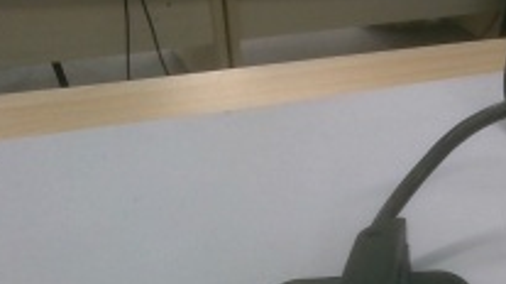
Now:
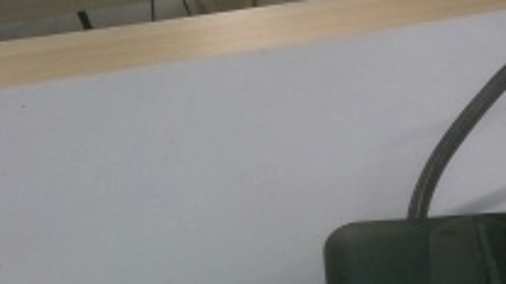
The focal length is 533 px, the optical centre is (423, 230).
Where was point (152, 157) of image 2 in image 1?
[114, 213]
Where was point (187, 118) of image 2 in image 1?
[150, 176]
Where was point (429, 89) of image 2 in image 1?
[384, 151]
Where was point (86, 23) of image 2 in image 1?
[62, 78]
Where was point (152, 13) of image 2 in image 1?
[128, 66]
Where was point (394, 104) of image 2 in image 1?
[351, 164]
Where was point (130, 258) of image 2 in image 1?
out of view
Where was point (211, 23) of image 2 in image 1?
[181, 83]
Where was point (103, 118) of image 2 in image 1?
[68, 175]
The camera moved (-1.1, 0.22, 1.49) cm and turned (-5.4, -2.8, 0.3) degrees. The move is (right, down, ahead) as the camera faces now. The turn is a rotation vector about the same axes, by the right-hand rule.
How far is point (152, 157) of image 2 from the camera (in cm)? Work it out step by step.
Match in image 1: (114, 213)
Lens distortion: small
Corrected for the turn = (114, 213) rotated by (5.4, 2.8, -0.3) degrees = (146, 165)
Parallax in y = 165 − 157 = 8 px, too small to triangulate
Depth by eye ≈ 23.7 cm
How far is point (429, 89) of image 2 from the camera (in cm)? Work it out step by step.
Match in image 1: (384, 151)
Lens distortion: small
Corrected for the turn = (384, 151) rotated by (5.4, 2.8, -0.3) degrees = (409, 99)
Parallax in x = 409 − 429 = -20 px
Pixels from centre = 409 − 423 = -14 px
Depth = (focal length × move right − pixels from centre × move ahead) ÷ parallax = (533 × (-1.1) − (-14) × 1.49) ÷ (-20) = (-586.3 − (-20.86)) ÷ (-20) = -565.44 ÷ (-20) = 28.3 cm
